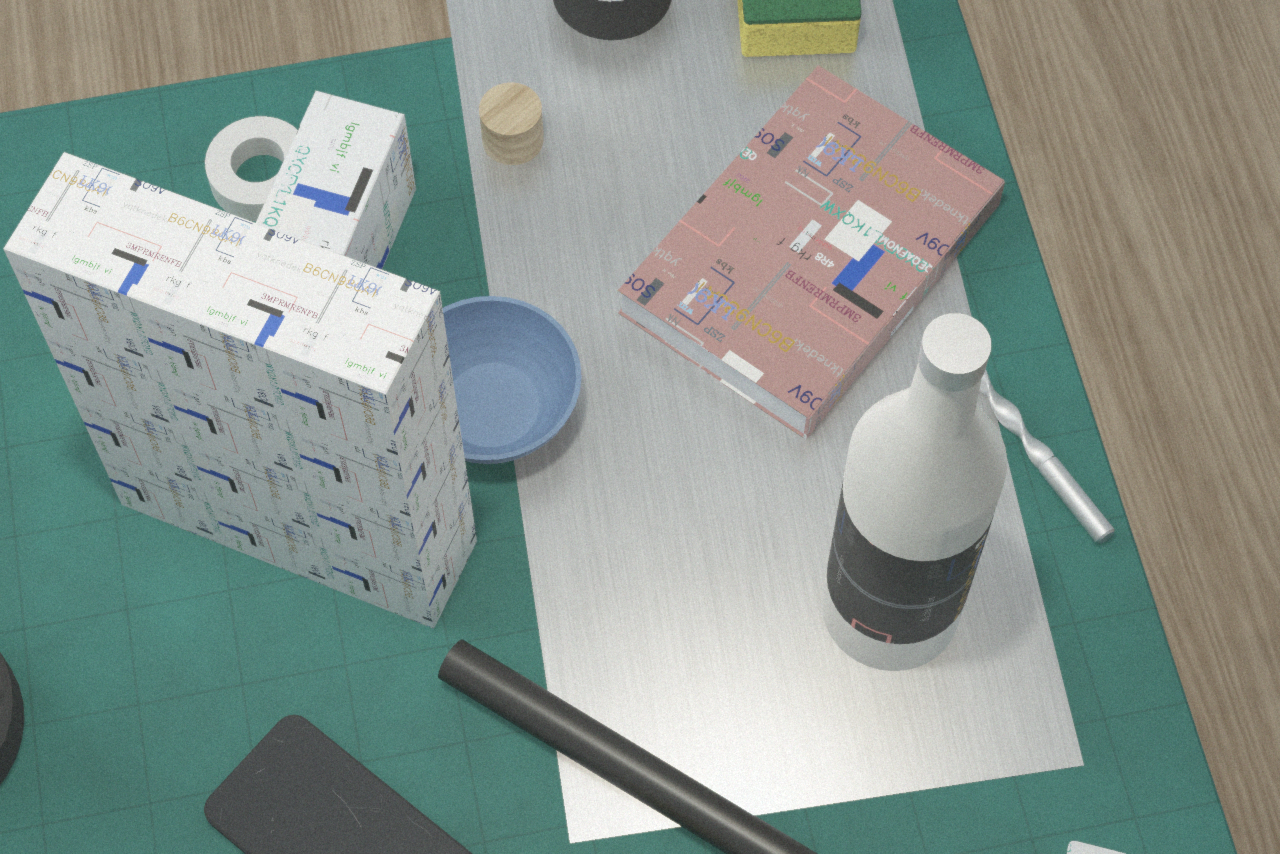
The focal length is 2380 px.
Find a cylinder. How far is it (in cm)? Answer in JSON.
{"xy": [511, 123], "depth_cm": 140.7}
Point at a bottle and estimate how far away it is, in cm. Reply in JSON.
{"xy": [916, 506], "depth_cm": 111.3}
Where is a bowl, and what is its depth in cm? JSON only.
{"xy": [509, 376], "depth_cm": 136.3}
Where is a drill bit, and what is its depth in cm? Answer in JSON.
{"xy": [1049, 467], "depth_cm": 132.9}
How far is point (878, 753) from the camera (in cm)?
126.6
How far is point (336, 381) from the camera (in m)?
1.06
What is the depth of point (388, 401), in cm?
105.7
